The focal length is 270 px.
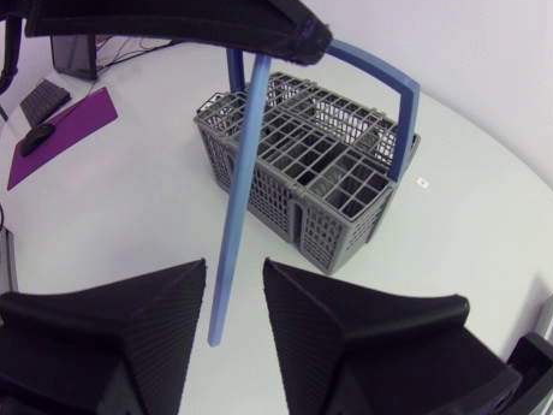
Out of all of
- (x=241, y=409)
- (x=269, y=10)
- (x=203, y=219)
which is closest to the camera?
(x=269, y=10)

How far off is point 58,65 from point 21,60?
3.343 ft

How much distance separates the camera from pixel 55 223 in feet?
1.19

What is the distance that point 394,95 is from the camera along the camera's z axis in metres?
0.51

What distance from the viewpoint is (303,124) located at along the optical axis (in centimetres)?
27.4

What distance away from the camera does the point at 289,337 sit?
0.08m

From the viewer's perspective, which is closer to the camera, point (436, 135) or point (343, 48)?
point (343, 48)

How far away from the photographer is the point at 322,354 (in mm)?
53

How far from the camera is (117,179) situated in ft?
1.35

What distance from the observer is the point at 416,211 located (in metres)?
0.35

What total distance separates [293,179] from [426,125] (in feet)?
1.24

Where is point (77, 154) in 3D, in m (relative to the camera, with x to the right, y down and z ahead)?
(-0.422, -0.111, 0.465)

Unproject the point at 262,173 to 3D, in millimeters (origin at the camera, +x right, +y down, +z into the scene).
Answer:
(-13, -31, 252)

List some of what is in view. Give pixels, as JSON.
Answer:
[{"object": "blue utensil", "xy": [239, 172]}]

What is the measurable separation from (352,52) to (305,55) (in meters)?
0.11

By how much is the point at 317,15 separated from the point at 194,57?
378 millimetres

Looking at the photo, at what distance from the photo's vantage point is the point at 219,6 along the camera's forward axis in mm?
84

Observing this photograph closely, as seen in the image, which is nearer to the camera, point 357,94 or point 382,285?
point 382,285
